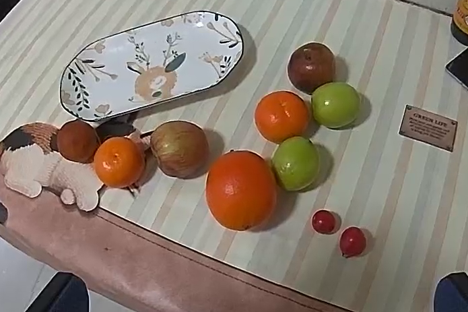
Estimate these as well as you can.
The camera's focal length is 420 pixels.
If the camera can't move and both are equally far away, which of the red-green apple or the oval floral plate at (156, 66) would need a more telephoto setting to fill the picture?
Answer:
the red-green apple
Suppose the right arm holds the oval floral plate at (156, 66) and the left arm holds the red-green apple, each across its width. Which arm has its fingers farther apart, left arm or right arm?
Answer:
right arm
